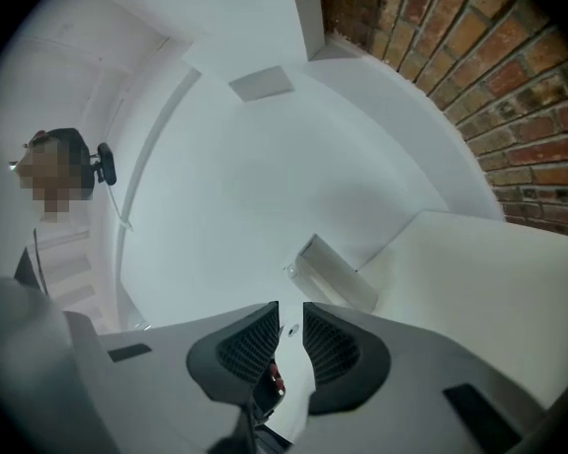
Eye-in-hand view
(1) Need the camera-distance difference: the point at <156, 286> minus the kettle at <332, 271>. Answer in inches. No need to be exact. Return JSON.
Solution: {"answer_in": 22}
(2) From the camera, how far is the point at <315, 155>, in inches? No need to be exact. Return JSON.
Solution: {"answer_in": 19}
(3) At what distance from the camera does the point at <235, 138> appear, in inches? No need to be exact. Return JSON.
Solution: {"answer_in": 22}
(4) Tell which is farther away: the point at <263, 93> or the point at <169, 261>. Return JSON.
Solution: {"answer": "point at <169, 261>"}
(5) Give me the depth of the point at <360, 227>. Answer in inches. No need to be exact. Return JSON.
Solution: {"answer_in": 19}
